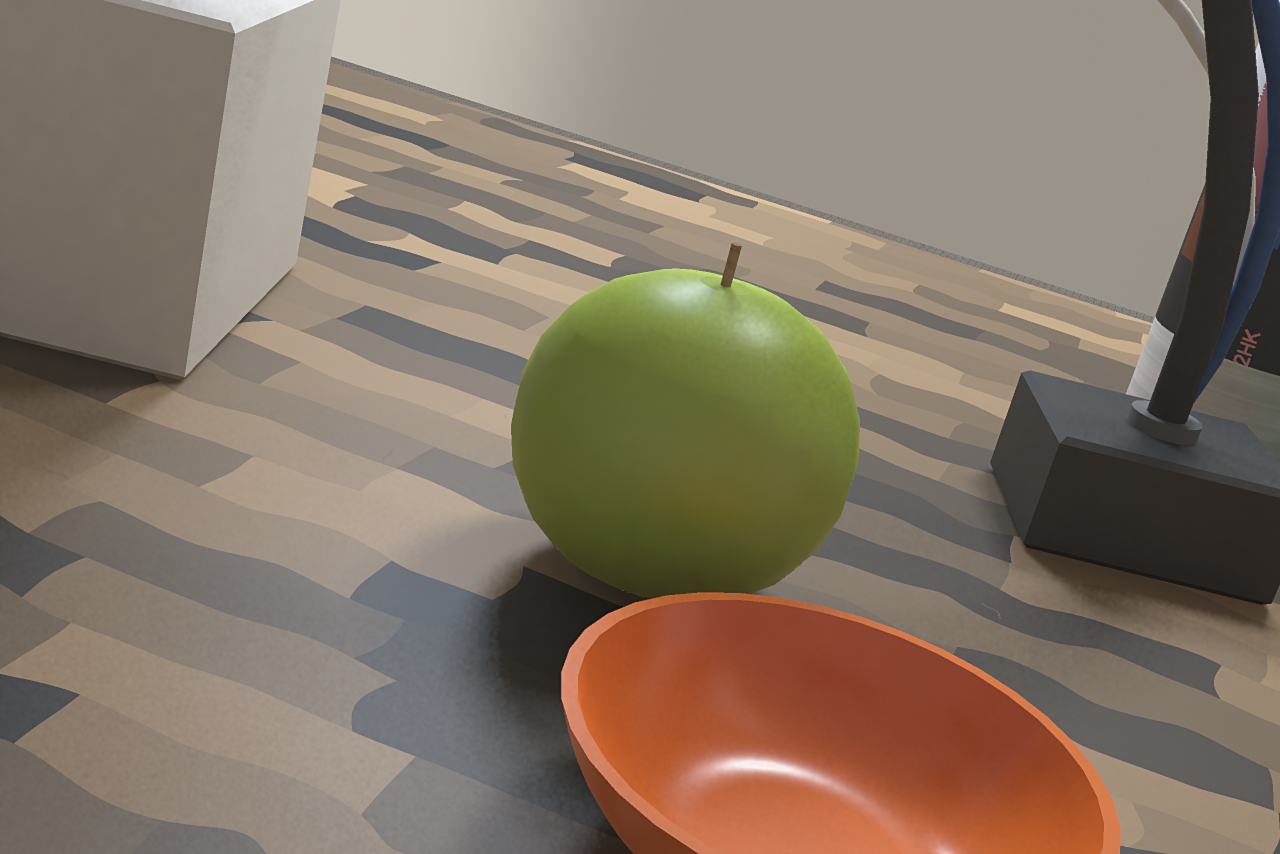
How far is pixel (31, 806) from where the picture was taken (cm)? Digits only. 26.5
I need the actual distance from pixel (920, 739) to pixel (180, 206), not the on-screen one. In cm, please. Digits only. 23.6
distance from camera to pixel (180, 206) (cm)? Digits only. 42.2
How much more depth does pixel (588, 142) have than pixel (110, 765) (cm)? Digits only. 496.9
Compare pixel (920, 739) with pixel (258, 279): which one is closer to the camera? pixel (920, 739)
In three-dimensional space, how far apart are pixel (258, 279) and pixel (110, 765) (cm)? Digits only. 24.6
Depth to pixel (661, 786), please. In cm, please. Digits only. 30.5
